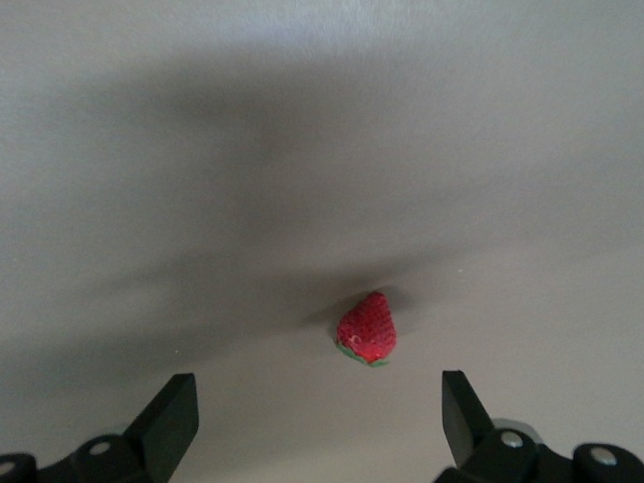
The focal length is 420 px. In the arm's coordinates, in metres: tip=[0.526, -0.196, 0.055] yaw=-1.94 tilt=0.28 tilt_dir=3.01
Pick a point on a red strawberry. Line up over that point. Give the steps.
Red strawberry: pixel (367, 336)
Where the gripper would land: (317, 295)
Offset right in the image ≈ 0.026 m
Offset up in the image ≈ -0.017 m
Image right, in the arm's axes = (cos(yaw), sin(yaw)) = (cos(-1.94), sin(-1.94)) = (-0.361, -0.933)
Image up, in the arm's axes = (-sin(yaw), cos(yaw)) = (0.933, -0.361)
Move = offset right · image right + offset up · image up = 0.026 · (-0.361, -0.933) + (-0.017) · (0.933, -0.361) = (-0.025, -0.018) m
Goal = tip + move = (0.526, -0.196) + (-0.025, -0.018) = (0.501, -0.214) m
Length of the move = √((-0.025)² + (-0.018)²) = 0.031 m
Lined up before the move (within 0.02 m)? 0.031 ≥ 0.02, so no
